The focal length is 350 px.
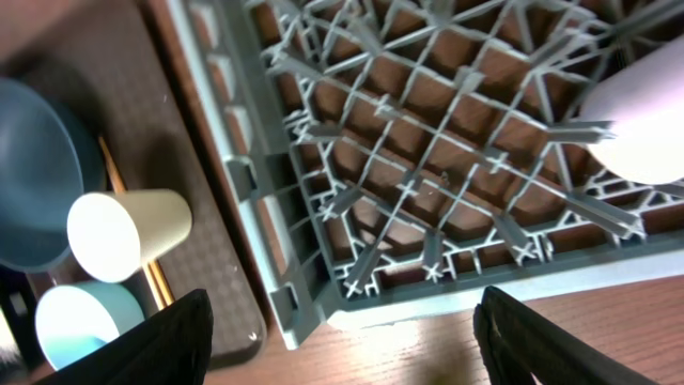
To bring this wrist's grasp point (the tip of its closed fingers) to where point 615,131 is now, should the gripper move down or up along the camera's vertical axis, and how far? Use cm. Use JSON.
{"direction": "up", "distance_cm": 6.8}

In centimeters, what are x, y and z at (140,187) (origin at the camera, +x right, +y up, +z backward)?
(-21.6, 0.4, -37.6)

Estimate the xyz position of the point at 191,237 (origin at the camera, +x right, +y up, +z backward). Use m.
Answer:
(-0.156, -0.050, -0.368)

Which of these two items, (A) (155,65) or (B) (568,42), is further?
(A) (155,65)

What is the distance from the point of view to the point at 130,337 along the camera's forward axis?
6.6 cm

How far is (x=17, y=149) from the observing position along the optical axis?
0.410 meters

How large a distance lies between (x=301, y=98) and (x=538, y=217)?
0.716 ft

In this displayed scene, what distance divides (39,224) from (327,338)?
1.239 feet

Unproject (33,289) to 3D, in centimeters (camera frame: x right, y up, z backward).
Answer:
(-39.4, -12.7, -44.4)

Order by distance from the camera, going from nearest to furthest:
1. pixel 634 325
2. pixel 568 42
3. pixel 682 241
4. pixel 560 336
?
pixel 560 336 → pixel 568 42 → pixel 682 241 → pixel 634 325

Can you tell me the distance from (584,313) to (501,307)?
26.6cm

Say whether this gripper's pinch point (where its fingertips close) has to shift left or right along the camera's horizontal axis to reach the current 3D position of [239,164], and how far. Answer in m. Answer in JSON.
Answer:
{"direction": "left", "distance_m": 0.068}

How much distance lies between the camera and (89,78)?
37.2 cm

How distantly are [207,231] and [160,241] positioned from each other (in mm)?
56

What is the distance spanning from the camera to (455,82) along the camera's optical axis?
254mm

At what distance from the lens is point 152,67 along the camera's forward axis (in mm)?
348

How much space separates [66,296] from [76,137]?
0.177m

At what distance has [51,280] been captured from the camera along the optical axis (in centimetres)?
43.7

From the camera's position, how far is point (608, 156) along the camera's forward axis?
0.661 feet

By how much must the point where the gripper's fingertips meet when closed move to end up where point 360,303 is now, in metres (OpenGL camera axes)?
(0.020, -0.064, -0.212)

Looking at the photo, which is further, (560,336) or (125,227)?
(125,227)

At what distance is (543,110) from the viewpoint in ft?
0.816

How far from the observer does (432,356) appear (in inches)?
12.65

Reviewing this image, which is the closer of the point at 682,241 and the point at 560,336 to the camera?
the point at 560,336

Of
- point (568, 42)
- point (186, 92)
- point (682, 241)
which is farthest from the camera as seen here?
point (186, 92)

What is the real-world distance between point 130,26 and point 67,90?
113mm

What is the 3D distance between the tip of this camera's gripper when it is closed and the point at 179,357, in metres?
0.040
